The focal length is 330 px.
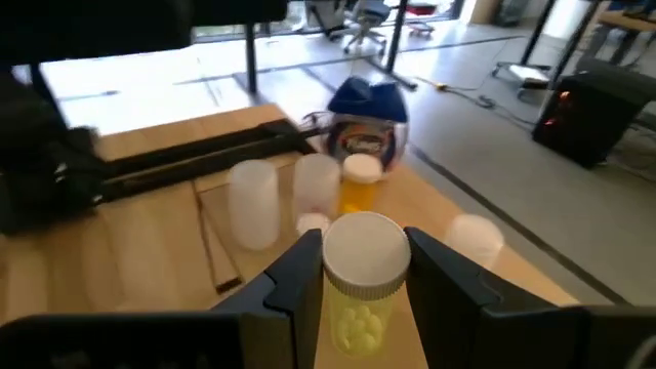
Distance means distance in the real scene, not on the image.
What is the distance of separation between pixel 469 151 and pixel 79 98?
9.080ft

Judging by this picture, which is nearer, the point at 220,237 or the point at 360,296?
the point at 360,296

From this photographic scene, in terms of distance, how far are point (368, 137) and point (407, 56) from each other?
366.8 centimetres

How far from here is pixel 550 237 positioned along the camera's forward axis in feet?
5.634

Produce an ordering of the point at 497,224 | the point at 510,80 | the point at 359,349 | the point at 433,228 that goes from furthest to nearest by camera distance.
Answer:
the point at 510,80 → the point at 497,224 → the point at 433,228 → the point at 359,349

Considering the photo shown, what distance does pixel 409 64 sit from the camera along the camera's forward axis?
3.443m

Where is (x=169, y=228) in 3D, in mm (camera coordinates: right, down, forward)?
(-221, 58, 444)

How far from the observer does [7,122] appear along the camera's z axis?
13.35 inches

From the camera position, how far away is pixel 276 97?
102.95 inches

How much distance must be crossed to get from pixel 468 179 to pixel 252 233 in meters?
2.009

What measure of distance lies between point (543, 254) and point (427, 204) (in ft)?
5.404

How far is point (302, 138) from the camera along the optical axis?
61.3cm

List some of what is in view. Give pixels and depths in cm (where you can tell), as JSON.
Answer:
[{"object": "white cap", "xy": [361, 255], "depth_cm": 9.4}, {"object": "clear yellowish medicine bottle", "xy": [360, 292]}]

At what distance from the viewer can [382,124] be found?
0.277m

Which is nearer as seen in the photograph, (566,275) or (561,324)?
(561,324)

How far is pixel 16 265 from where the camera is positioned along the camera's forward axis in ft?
1.239

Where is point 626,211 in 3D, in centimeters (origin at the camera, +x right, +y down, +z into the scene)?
(172.8, 15.7, 194.3)

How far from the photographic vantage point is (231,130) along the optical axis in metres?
0.638
